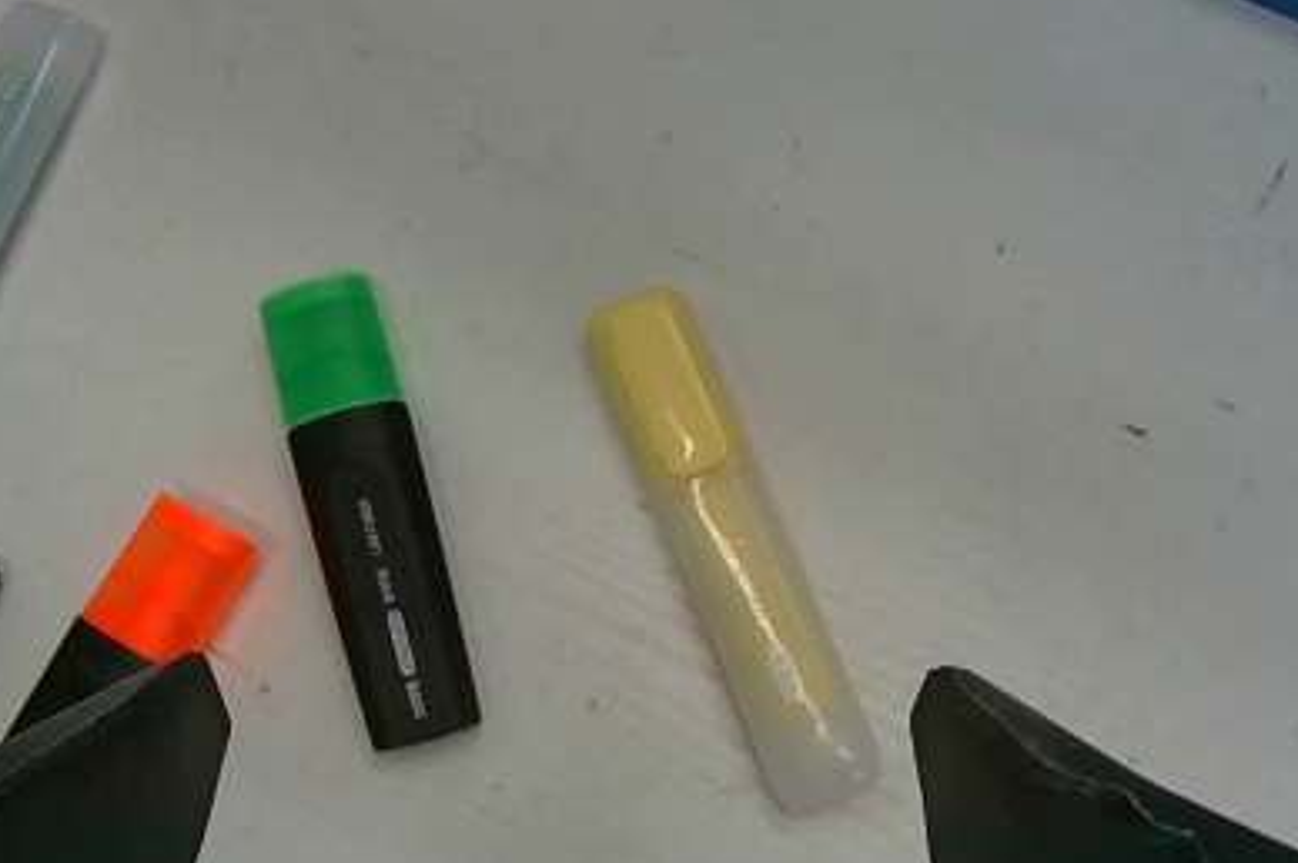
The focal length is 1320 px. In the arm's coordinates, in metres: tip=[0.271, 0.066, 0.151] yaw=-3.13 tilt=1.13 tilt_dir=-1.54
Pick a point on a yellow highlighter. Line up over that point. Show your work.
Yellow highlighter: pixel (801, 714)
Going straight down, the gripper lands at: (613, 782)
Gap right in the image ≈ 0.039 m
Gap up in the image ≈ 0.013 m
Image right, in the arm's axes = (cos(yaw), sin(yaw)) = (cos(-3.13), sin(-3.13)) = (-1.000, -0.012)
Image up, in the arm's axes = (-sin(yaw), cos(yaw)) = (0.012, -1.000)
Move = gap right × image right + gap up × image up = 0.039 × (-1.000, -0.012) + 0.013 × (0.012, -1.000) = (-0.039, -0.013) m
Target = tip + move = (0.271, 0.066) + (-0.039, -0.013) = (0.232, 0.053) m
Distance to move = √((-0.039)² + (-0.013)²) = 0.041 m
Lined up before moving (within 0.02 m)? 0.041 ≥ 0.02, so no
